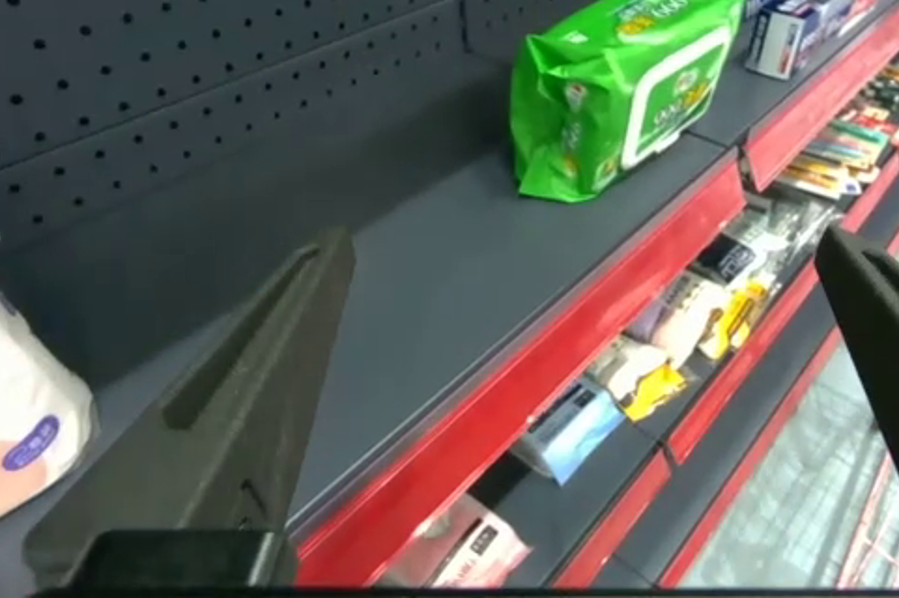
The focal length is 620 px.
the green pack near (628, 75) aperture needed	11cm
the green pack near (628, 75) distance to camera	37cm
